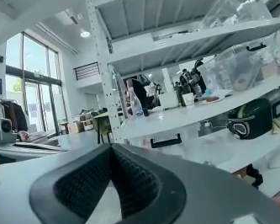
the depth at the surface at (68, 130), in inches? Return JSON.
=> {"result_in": 192.9}
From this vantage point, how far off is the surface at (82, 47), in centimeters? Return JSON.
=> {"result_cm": 547.3}
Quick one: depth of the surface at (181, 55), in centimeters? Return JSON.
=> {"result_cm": 104.6}
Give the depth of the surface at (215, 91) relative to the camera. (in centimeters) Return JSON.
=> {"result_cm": 87.7}
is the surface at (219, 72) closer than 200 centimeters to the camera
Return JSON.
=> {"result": true}
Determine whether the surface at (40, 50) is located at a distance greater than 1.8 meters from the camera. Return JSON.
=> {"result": true}
